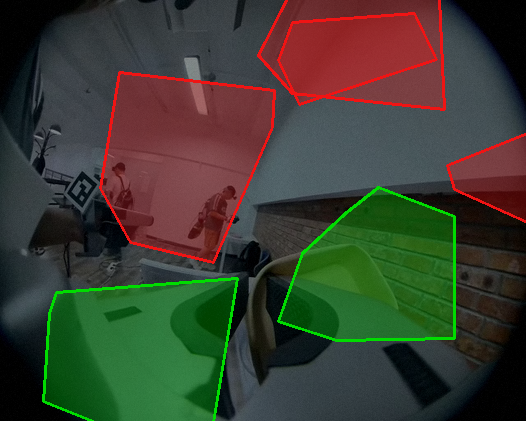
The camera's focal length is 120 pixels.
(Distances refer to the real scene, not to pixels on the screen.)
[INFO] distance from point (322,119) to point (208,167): 9 feet
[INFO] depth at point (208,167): 9 feet
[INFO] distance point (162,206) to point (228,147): 7 feet
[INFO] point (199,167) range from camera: 9 feet
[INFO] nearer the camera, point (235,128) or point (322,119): point (322,119)
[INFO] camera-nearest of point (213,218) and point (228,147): point (213,218)
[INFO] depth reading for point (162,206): 8 feet
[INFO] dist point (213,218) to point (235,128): 8 feet
